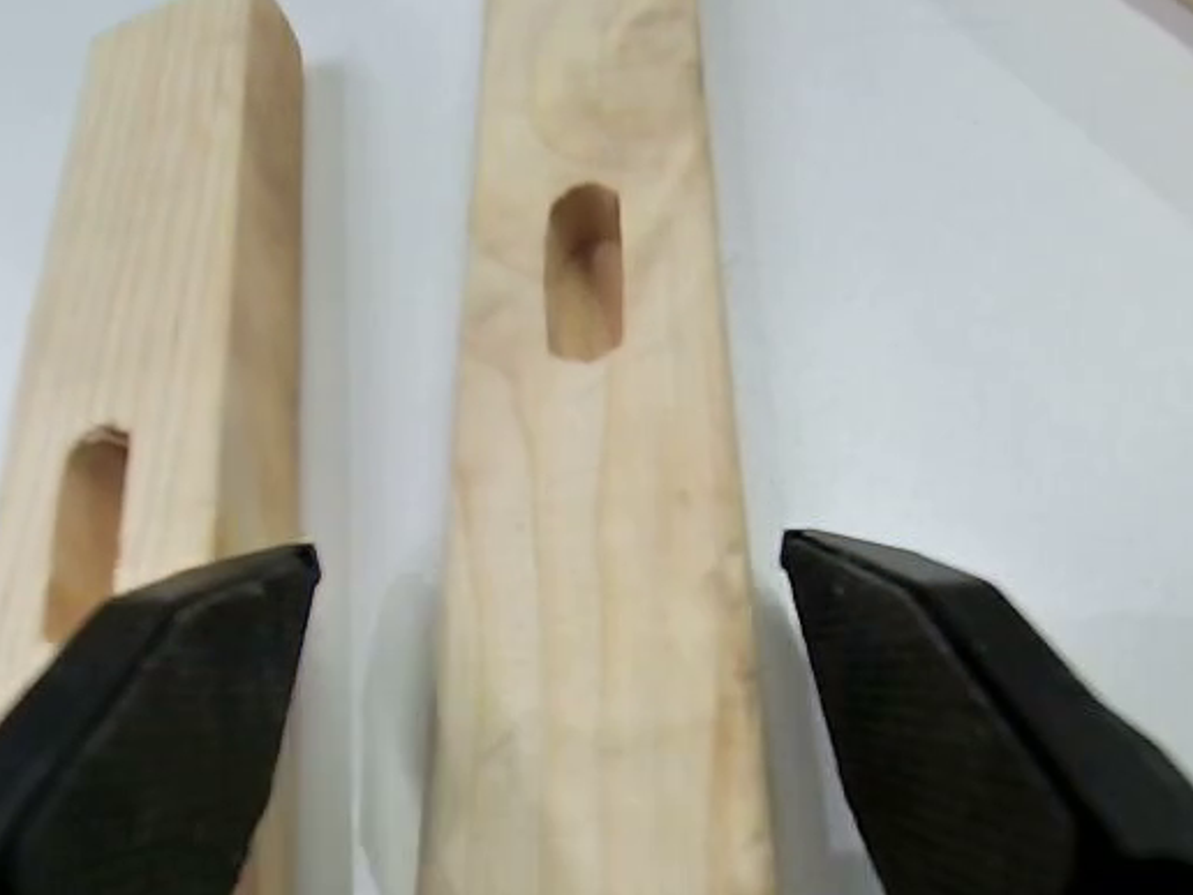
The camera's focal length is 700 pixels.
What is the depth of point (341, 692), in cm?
12.5
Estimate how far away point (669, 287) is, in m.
0.113
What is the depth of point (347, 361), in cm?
15.0
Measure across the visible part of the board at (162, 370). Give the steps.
Physical size: about 5.5 cm
Edges: (29, 344), (296, 397)
Size in pixels = sqrt((296 - 29)^2 + (397 - 344)^2) = 272 px
